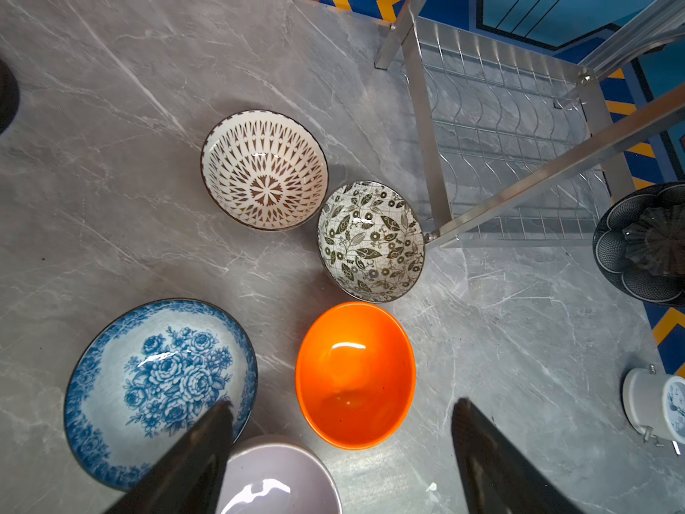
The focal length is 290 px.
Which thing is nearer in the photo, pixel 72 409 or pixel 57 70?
pixel 72 409

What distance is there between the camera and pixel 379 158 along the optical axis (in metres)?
0.378

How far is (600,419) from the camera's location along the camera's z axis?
403mm

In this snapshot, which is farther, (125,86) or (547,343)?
(547,343)

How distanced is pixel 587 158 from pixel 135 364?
0.346 meters

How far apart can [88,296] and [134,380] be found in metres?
0.080

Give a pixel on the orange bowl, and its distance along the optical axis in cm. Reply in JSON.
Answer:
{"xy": [357, 373], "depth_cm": 28.8}

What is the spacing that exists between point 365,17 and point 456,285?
15.55 inches

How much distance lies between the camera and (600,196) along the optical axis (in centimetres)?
52.4

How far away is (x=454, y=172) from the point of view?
41.7 cm

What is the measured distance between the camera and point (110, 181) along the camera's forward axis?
26.9 centimetres

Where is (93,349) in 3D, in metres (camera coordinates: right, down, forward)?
(-0.168, 0.058, 0.196)

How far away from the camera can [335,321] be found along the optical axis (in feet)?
0.866

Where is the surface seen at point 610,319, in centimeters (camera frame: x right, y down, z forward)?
(42.7, 9.3, 45.7)

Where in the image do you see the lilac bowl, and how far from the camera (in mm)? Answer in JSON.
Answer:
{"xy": [276, 476], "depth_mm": 257}

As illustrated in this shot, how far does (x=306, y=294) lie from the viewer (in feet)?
1.003

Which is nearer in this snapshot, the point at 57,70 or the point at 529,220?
the point at 57,70

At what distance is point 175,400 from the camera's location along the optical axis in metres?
0.243

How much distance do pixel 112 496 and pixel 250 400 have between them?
0.127 meters
